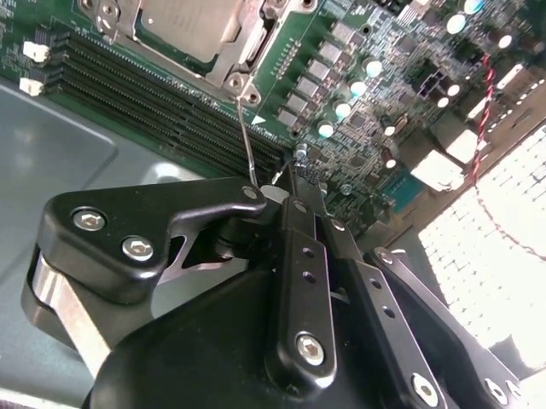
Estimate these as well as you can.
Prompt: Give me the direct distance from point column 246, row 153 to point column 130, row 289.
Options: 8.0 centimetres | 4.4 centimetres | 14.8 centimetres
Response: 14.8 centimetres

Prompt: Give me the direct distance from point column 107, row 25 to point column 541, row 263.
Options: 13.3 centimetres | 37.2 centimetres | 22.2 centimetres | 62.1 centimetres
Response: 22.2 centimetres

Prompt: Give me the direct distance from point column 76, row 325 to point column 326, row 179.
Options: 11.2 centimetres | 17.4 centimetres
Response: 17.4 centimetres

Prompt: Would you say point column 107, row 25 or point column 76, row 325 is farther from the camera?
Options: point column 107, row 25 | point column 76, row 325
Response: point column 107, row 25

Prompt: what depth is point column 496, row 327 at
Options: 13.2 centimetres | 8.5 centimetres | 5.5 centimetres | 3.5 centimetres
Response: 13.2 centimetres

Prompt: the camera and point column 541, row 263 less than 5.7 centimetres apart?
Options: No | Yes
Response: No

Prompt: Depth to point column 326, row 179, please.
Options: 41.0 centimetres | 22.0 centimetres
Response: 22.0 centimetres

